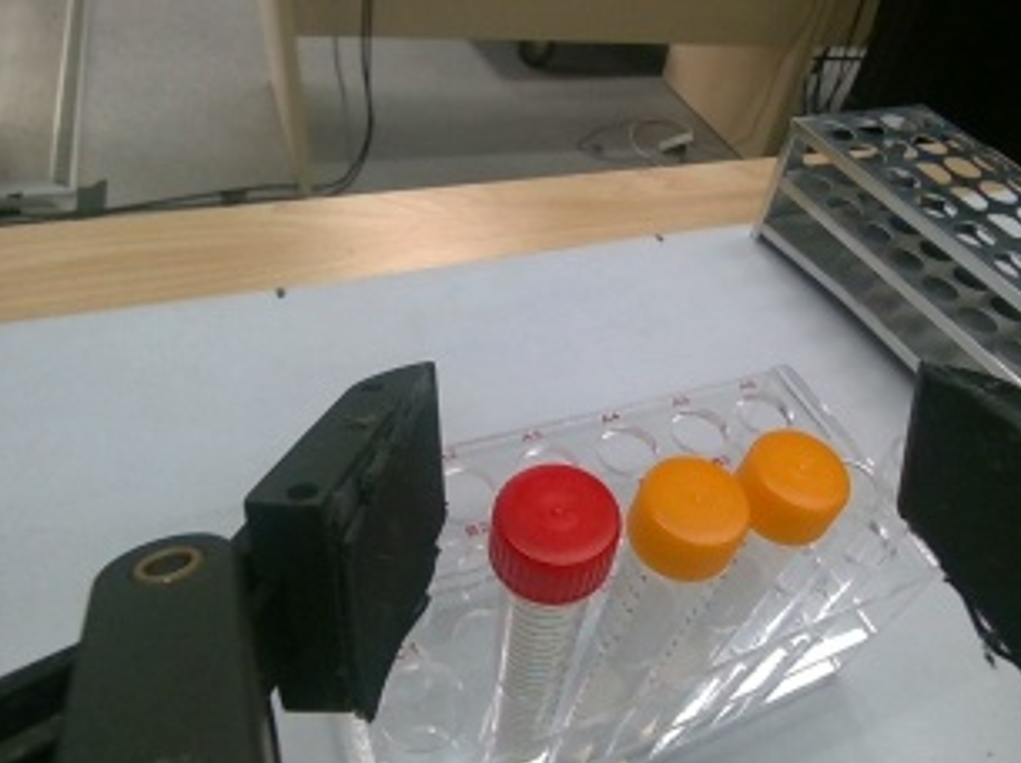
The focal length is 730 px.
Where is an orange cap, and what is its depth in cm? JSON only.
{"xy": [691, 503], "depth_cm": 12.8}
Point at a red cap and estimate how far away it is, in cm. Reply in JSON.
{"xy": [557, 510], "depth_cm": 11.5}
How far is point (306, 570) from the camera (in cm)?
6.6
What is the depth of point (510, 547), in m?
0.110
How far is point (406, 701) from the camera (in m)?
0.148
